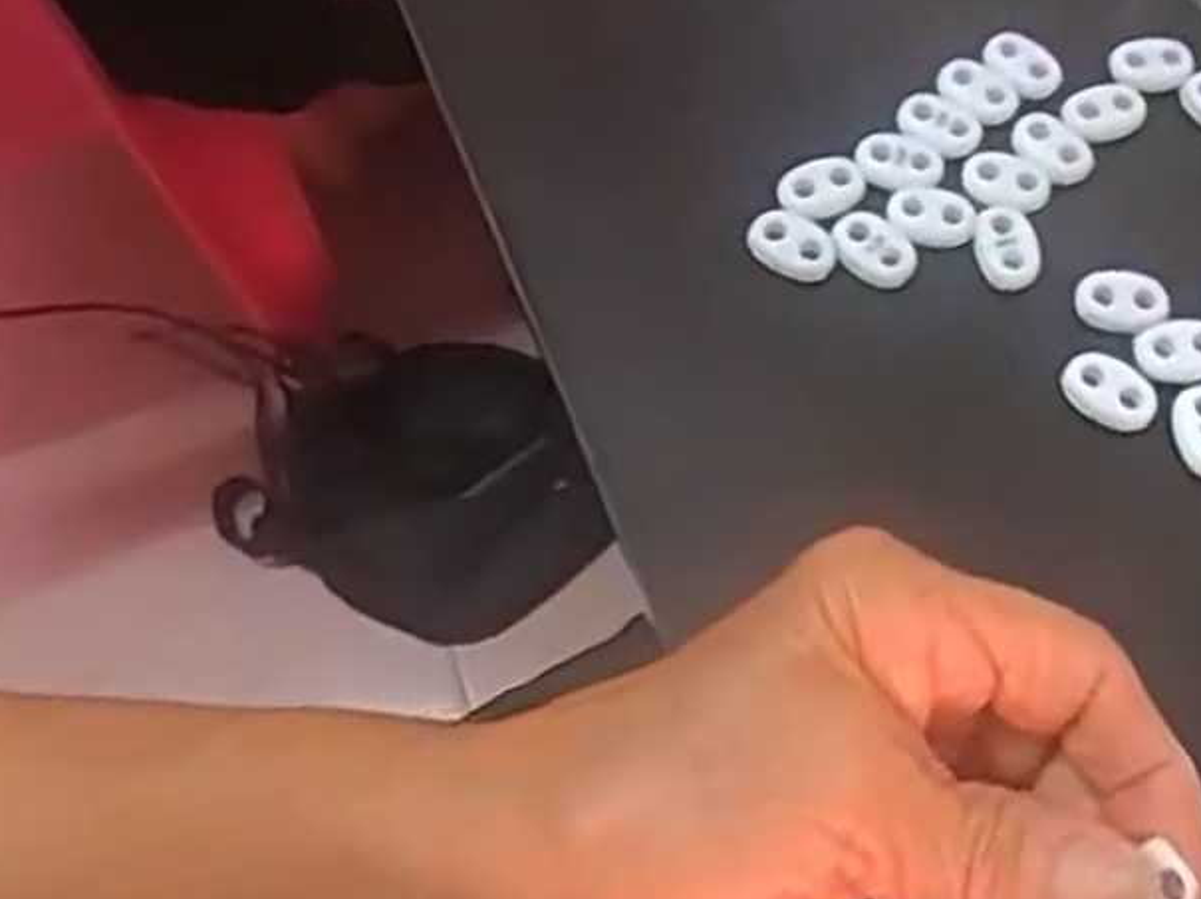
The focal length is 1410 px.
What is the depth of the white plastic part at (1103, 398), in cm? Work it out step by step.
Opposite edges: (1065, 366), (1154, 419)
Physical size ≈ 2.5 cm
Size in the image = sqrt((1154 - 1065)^2 + (419 - 366)^2) = 104 px
Distance = focal length * physical size / size in the image = 1410 * 2.5 / 104 = 33.9 cm
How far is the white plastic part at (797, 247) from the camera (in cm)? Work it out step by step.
Opposite edges: (751, 224), (834, 270)
Physical size ≈ 2.4 cm
Size in the image = sqrt((834 - 751)^2 + (270 - 224)^2) = 95 px
Distance = focal length * physical size / size in the image = 1410 * 2.4 / 95 = 35.6 cm
